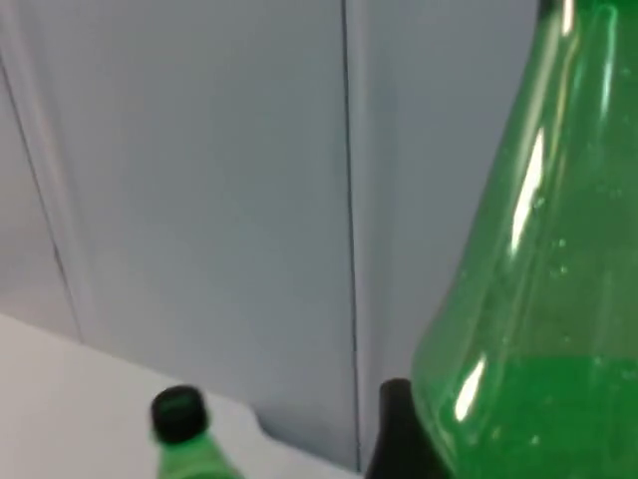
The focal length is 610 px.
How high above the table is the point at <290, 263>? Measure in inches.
Measured up from the table, the point at <290, 263> is at 8.4 inches.
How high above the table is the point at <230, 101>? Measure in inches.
Measured up from the table, the point at <230, 101> is at 13.9 inches.
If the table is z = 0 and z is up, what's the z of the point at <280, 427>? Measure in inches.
Relative to the table, the height of the point at <280, 427> is 0.0 inches.
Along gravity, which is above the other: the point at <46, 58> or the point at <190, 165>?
Of the point at <46, 58> and the point at <190, 165>, the point at <46, 58> is higher.
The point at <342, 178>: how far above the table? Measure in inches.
Relative to the table, the height of the point at <342, 178> is 11.9 inches.
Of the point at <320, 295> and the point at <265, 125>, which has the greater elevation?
The one that's higher is the point at <265, 125>.
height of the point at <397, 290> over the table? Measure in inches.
Relative to the table, the height of the point at <397, 290> is 8.3 inches.
